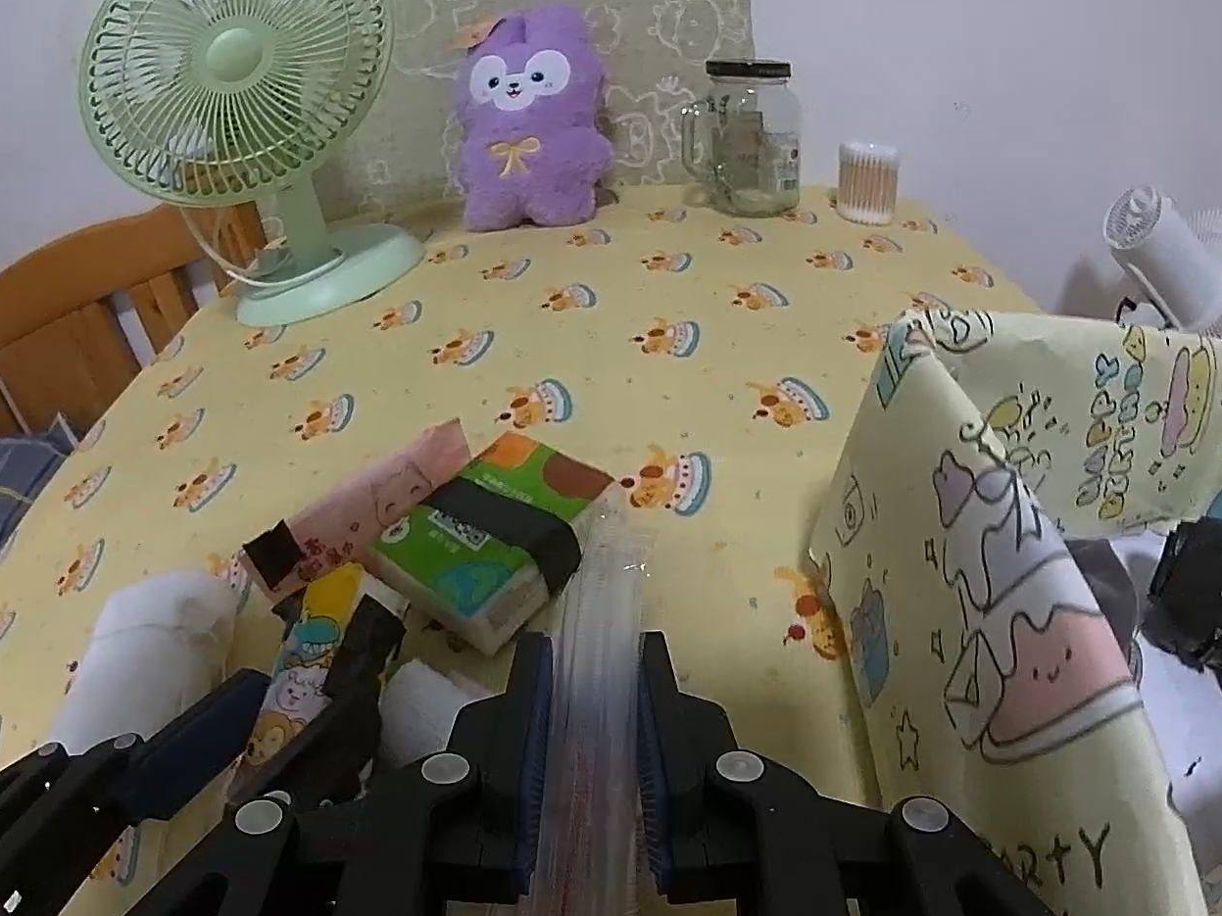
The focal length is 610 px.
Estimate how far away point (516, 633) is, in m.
0.189
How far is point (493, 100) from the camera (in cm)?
42.9
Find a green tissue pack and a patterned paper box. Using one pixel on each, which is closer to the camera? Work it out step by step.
Green tissue pack: at (485, 554), depth ~ 18.4 cm
Patterned paper box: at (985, 573), depth ~ 8.4 cm
Compare the depths: 8.4 < 18.4
Answer: patterned paper box
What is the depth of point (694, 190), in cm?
53.5
